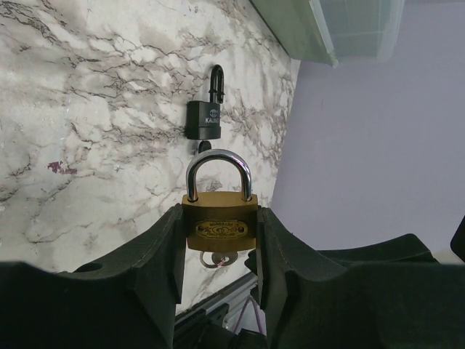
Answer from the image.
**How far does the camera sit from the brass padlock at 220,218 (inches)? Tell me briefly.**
Close to 5.4 in.

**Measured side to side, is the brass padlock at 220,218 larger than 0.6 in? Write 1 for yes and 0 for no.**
1

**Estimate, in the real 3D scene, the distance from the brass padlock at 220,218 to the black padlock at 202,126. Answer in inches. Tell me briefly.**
9.5 in or so.

